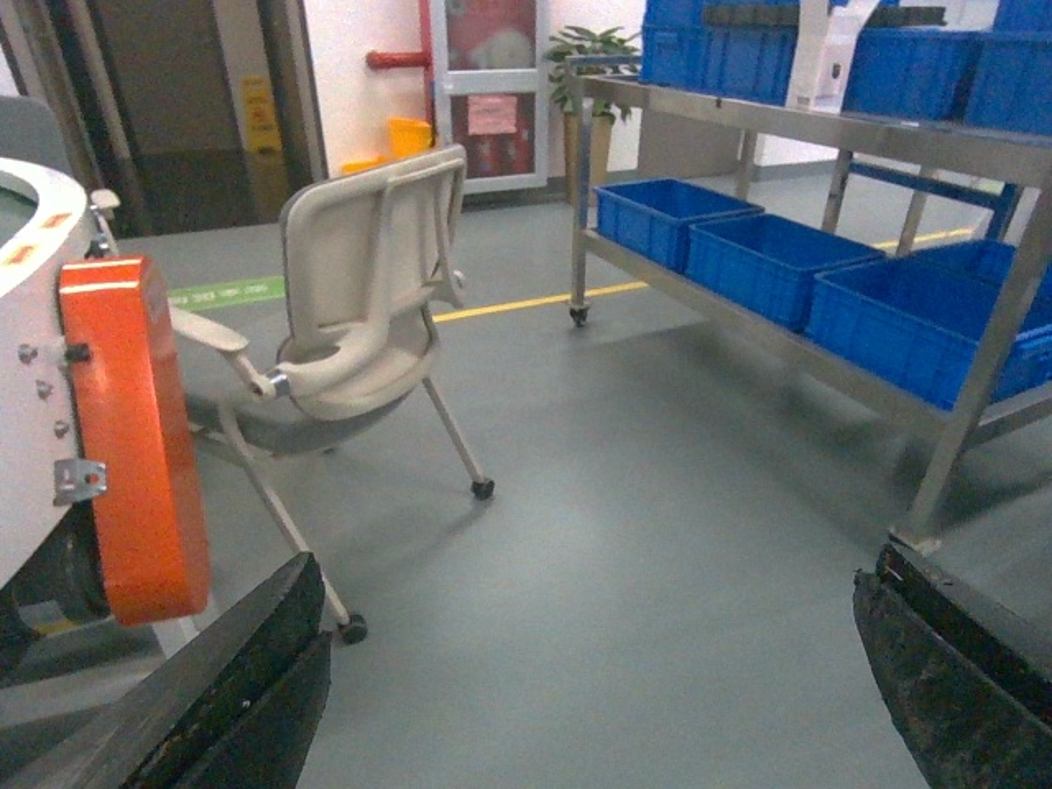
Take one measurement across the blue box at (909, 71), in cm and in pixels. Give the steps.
Real size: about 24.7 cm
Opposite edges: (852, 65), (968, 78)
Apparent size = sqrt((968 - 852)^2 + (78 - 65)^2) = 117 px
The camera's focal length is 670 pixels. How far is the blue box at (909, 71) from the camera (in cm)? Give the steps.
Distance from the camera = focal length * real size / apparent size = 670 * 24.7 / 117 = 141.4 cm
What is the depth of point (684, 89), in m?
1.957
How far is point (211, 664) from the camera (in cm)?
7.3
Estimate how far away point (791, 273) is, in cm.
160.1
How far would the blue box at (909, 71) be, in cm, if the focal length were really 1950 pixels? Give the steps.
Distance from the camera = focal length * real size / apparent size = 1950 * 24.7 / 117 = 411.7 cm
